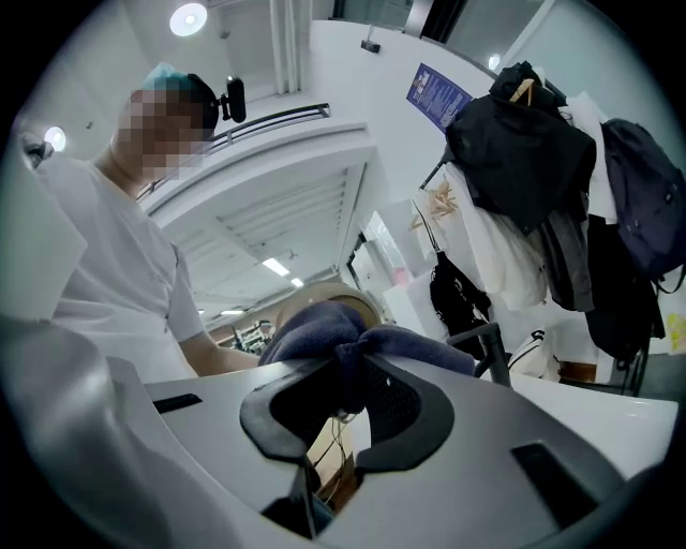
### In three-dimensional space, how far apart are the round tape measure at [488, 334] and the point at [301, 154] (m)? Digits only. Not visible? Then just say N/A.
N/A

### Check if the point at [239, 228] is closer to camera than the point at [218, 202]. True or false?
False.

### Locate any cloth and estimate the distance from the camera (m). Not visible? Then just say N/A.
[319, 327], 0.10 metres

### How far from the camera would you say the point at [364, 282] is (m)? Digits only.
2.11

